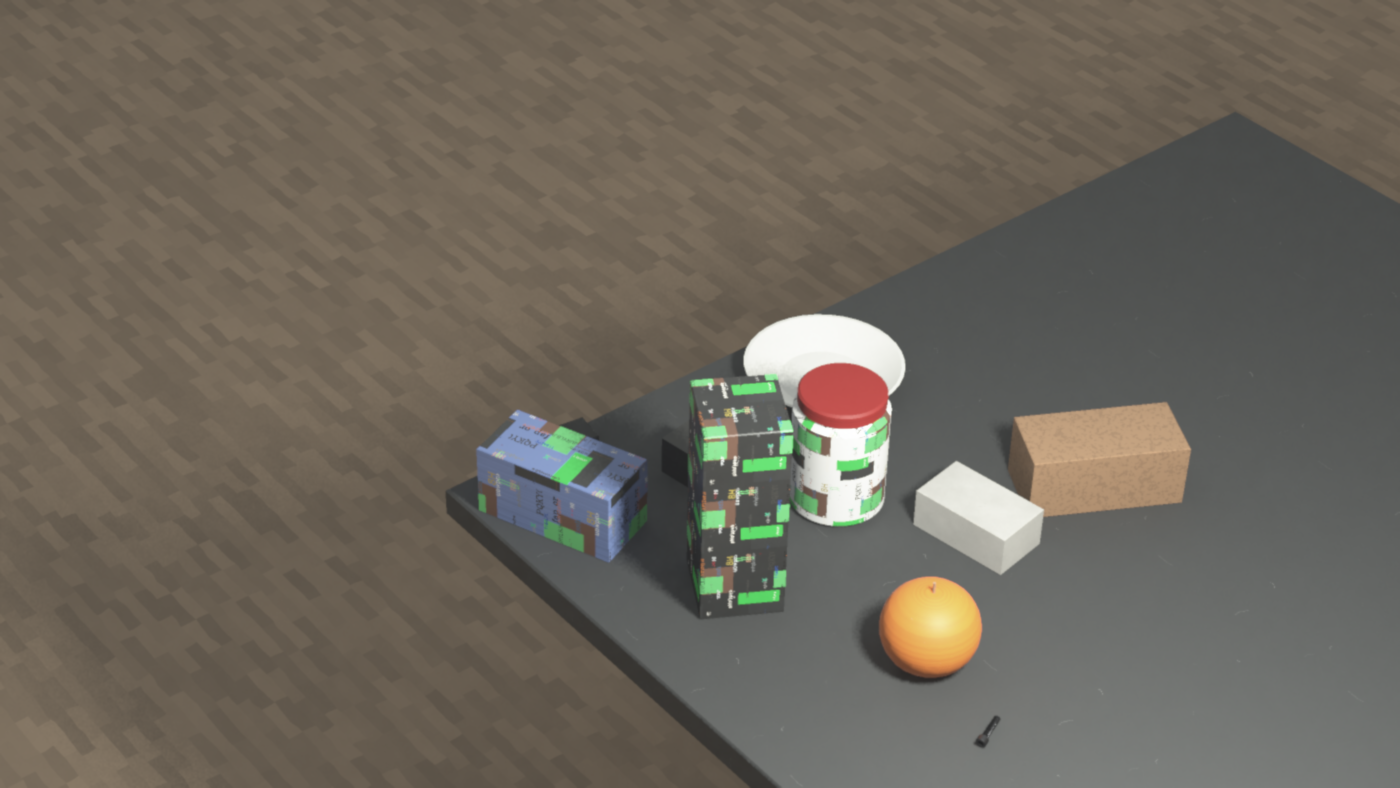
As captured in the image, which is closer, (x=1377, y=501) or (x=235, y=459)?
(x=1377, y=501)

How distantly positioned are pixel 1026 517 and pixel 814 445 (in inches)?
7.46

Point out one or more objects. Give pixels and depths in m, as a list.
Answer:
- bolt [988, 731]: 2.045 m
- box [562, 485]: 2.180 m

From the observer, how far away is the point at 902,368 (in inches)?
93.99

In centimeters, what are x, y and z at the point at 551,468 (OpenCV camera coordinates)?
(-12.5, 6.3, 219.2)

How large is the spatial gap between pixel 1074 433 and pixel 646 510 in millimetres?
376

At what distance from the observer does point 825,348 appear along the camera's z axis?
243.8 cm

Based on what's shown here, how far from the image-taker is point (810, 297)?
3706mm

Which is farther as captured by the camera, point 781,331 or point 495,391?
point 495,391

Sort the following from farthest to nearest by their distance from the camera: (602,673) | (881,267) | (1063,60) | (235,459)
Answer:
(1063,60)
(881,267)
(235,459)
(602,673)

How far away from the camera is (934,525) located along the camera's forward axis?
223.0cm

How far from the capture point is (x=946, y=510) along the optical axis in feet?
7.251

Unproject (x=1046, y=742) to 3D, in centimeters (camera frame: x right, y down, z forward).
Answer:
(27.2, 27.4, 204.7)

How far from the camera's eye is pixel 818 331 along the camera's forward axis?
244.4cm

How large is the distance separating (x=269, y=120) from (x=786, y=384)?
73.38 inches

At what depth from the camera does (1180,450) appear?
224.0 cm

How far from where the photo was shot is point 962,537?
221.2cm

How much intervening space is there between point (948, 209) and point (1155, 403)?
1624 millimetres
